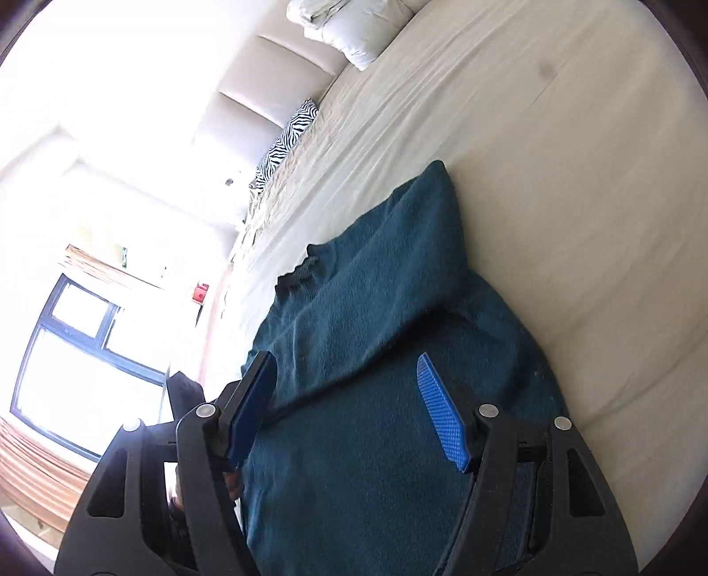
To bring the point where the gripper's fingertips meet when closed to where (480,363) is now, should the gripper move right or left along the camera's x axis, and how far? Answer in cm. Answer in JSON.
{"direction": "right", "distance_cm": 8.2}

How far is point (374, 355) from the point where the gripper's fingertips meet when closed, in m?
0.10

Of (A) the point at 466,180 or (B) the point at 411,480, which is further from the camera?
(A) the point at 466,180

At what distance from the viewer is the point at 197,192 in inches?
78.60

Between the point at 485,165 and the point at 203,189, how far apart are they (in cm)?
229.9

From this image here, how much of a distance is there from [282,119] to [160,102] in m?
1.04

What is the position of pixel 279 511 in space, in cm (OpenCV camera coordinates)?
(-7.8, 26.5, 23.4)

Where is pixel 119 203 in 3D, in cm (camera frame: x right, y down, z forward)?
(-195.2, -70.7, 169.5)

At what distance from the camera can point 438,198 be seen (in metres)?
0.23

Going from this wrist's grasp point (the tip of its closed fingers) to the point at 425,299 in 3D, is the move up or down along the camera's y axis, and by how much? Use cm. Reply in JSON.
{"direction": "up", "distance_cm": 2.6}

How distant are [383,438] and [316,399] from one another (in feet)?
0.36

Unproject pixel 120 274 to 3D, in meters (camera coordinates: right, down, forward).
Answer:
(-2.294, -0.116, 2.098)

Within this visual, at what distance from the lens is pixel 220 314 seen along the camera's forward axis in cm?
102.9

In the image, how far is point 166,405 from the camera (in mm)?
1948

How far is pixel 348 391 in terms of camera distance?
0.24 m

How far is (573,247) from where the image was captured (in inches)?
5.20

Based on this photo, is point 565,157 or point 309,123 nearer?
point 565,157

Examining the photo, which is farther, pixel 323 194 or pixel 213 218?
pixel 213 218

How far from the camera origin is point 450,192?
0.747 ft

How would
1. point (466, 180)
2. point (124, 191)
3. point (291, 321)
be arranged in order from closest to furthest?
point (466, 180) → point (291, 321) → point (124, 191)

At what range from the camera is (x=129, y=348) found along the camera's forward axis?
2090 mm

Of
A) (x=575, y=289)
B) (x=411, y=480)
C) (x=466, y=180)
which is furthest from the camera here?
(x=466, y=180)

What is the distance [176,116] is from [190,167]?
1.514 feet

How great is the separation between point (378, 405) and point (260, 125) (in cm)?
181.6

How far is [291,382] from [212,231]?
7.530 feet

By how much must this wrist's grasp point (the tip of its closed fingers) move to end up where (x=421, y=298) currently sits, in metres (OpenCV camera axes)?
(0.056, -0.026, 0.074)

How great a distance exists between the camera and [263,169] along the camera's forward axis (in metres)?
1.47
